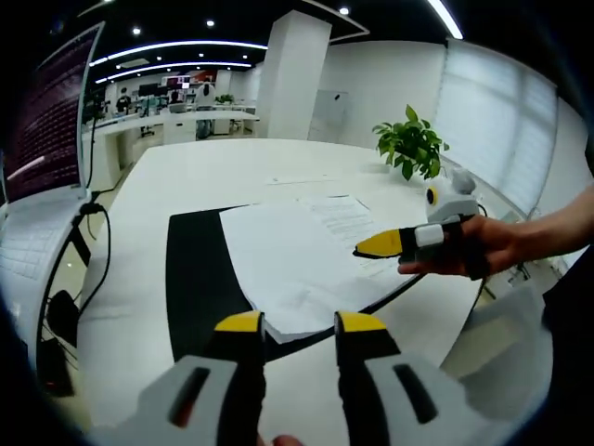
1. Would you say the spot at pixel (218, 148) sits under 400mm away from the camera?
A. No B. Yes
A
2. Would you say the spot at pixel (301, 188) sits under 900mm away from the camera?
A. No B. Yes
B
3. Would you say the spot at pixel (259, 333) sits under 200mm away from the camera?
A. Yes B. No
A
4. Would you say the spot at pixel (200, 223) sits under 100mm away from the camera?
A. Yes B. No
B
5. Would you say the spot at pixel (443, 99) sits under 1200mm away from the camera?
A. Yes B. No
B
6. Would you say the spot at pixel (323, 98) sits under 1300mm away from the camera?
A. Yes B. No
B
7. Is distance camera to the spot at pixel (225, 189) smaller than 800mm?
A. Yes B. No
A
